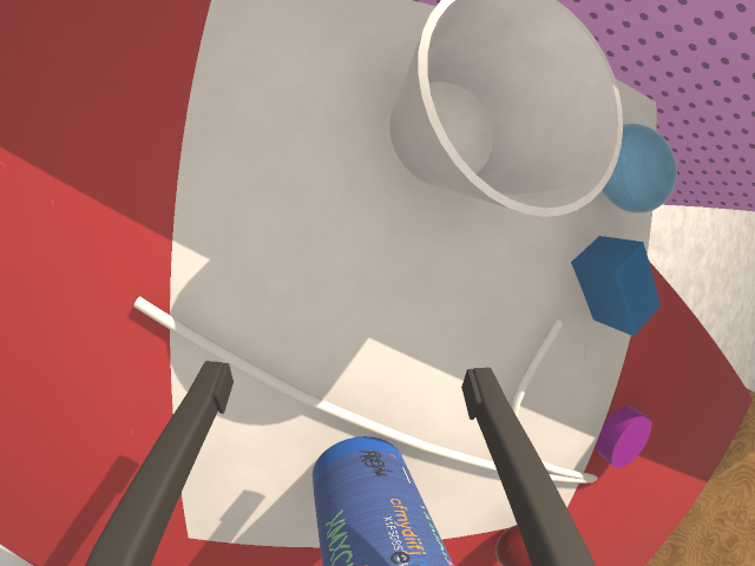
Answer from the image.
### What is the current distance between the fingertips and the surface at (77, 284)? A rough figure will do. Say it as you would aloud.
sixteen centimetres

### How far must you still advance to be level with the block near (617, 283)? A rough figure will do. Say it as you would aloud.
six centimetres

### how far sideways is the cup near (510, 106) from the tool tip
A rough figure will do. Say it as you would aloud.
right eight centimetres

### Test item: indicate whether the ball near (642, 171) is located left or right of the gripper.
right

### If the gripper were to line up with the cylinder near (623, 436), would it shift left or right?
right

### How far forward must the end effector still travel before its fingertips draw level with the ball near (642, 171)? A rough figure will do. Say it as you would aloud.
eight centimetres

